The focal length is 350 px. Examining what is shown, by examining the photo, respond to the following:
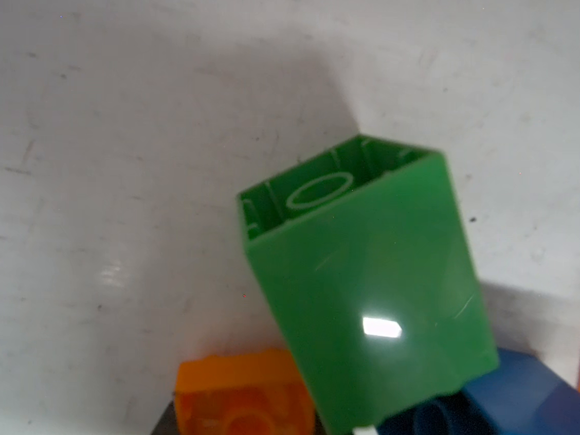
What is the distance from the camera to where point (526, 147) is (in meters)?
0.088

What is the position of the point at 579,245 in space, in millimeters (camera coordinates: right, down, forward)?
(73, 7, 99)

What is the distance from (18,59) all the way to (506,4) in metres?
0.101

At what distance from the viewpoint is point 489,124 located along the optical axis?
8.5 cm

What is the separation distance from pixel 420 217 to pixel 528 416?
0.179 ft

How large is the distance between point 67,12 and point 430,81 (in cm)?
7.6

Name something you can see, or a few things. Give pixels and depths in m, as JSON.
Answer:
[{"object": "green lego", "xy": [364, 287], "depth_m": 0.056}]

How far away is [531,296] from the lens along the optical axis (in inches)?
4.00

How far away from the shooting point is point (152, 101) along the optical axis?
0.070 metres

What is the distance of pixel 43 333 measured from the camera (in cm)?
8.0

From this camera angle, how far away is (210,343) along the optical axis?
3.52 inches

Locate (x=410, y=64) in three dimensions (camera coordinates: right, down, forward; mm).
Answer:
(25, -31, 78)

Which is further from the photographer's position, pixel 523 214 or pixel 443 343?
pixel 523 214

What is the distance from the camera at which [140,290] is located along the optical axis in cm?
8.2

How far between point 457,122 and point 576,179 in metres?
0.034

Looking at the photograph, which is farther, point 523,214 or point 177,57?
point 523,214

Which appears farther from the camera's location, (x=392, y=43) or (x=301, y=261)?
(x=392, y=43)

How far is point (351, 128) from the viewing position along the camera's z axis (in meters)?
0.080
